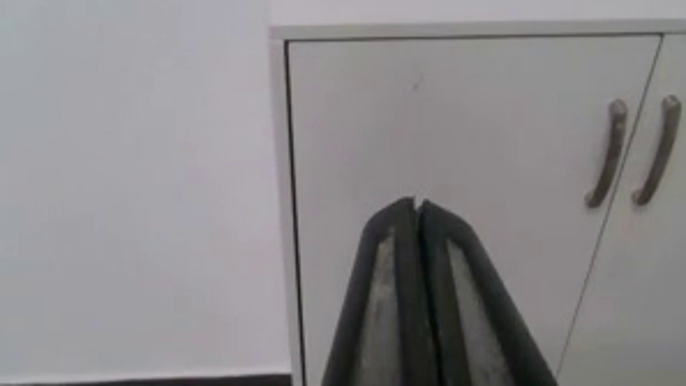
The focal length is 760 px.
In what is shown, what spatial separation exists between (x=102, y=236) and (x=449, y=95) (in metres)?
0.601

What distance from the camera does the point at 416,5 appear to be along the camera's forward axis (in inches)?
19.75

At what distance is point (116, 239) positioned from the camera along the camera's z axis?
0.972 meters

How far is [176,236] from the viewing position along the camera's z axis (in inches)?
38.42

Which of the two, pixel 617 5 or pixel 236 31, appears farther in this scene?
pixel 236 31

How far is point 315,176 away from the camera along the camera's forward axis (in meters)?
0.546

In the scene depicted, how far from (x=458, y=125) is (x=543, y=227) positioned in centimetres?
13.5

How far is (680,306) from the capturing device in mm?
693

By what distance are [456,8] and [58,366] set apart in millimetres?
885

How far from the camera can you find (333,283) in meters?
0.614

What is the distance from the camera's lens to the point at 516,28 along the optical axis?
1.621 ft

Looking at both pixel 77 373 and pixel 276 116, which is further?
pixel 77 373

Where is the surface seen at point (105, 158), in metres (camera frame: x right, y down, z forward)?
(-0.279, -0.039, 0.894)

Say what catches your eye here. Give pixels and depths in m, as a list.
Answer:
- handles (613, 153): 0.559 m

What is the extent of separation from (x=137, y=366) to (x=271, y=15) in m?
0.806

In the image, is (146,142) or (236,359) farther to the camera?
(236,359)

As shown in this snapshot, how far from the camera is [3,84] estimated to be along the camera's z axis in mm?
829

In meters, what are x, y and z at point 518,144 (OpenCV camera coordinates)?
(0.128, -0.035, 0.554)
